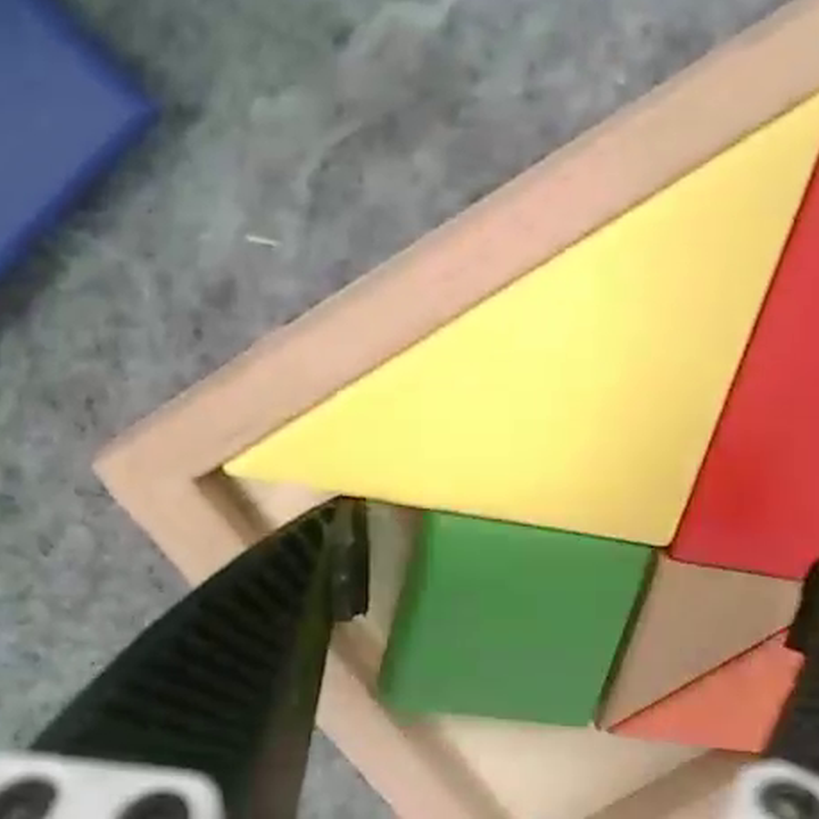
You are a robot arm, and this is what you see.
Q: Hit the yellow triangle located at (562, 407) sideways toward the nearest side edge of the frame. Which way is that, left or right?
A: right
Q: Splitting the photo down the middle, which half would be safe to throw away if the yellow triangle is needed, left or right?
A: left
